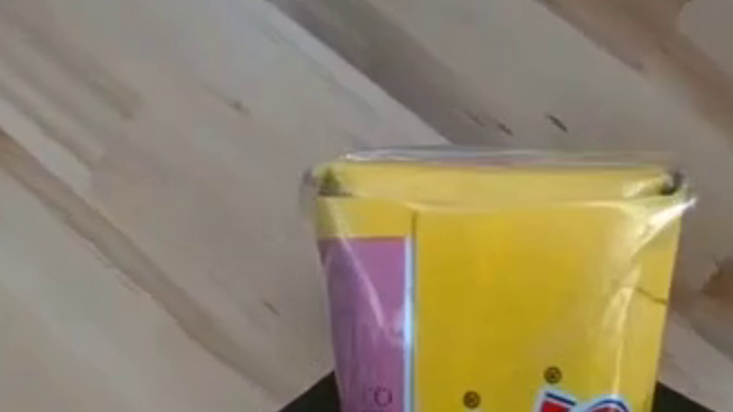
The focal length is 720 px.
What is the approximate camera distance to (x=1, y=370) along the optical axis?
0.850ft

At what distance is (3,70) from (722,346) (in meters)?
0.242

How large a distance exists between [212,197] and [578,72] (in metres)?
0.116

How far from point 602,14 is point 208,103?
12.0 centimetres

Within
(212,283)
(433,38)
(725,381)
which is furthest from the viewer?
(212,283)

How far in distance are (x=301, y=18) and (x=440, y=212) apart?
0.159 m

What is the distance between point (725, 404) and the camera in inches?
7.23

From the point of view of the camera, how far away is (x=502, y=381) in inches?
2.80

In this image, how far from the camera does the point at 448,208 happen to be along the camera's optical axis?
0.240 feet

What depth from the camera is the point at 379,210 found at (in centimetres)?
7.5

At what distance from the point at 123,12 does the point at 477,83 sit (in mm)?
117

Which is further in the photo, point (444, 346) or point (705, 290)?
point (705, 290)

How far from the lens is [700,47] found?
0.606 ft

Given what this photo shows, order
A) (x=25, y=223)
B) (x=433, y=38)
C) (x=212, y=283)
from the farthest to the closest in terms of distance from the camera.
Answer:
(x=25, y=223)
(x=212, y=283)
(x=433, y=38)

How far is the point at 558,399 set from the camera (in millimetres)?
71

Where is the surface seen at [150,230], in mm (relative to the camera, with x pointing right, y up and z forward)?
(-69, -8, 239)

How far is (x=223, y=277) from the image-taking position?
0.756ft

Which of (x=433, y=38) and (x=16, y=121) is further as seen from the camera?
(x=16, y=121)

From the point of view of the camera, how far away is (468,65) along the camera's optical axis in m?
0.205

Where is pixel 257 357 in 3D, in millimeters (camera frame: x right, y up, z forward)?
(-34, -48, 227)

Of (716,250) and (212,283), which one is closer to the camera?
(716,250)

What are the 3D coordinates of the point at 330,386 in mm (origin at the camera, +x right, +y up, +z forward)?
(-5, -24, 94)

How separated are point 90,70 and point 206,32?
0.142 feet
